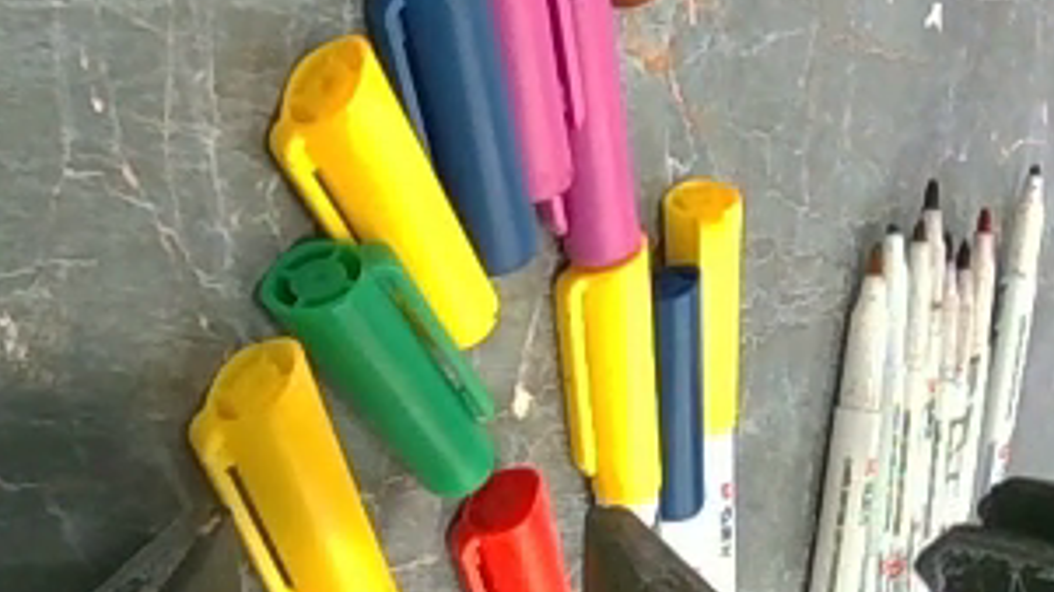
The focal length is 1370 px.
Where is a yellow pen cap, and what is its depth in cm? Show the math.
Pixel: (344, 145)
Endpoints: (328, 231), (434, 177)
Size in the image = √((434 - 328)² + (231 - 177)²) = 119 px
Real size ≈ 1.3 cm
Depth = focal length · real size / size in the image = 1370 · 1.3 / 119 = 15.0 cm
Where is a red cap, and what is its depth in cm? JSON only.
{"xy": [509, 555], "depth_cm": 18.4}
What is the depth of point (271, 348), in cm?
14.6
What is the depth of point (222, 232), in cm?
14.5
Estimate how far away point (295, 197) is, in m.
0.15
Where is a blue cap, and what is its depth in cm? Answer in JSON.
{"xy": [428, 15], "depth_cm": 15.5}
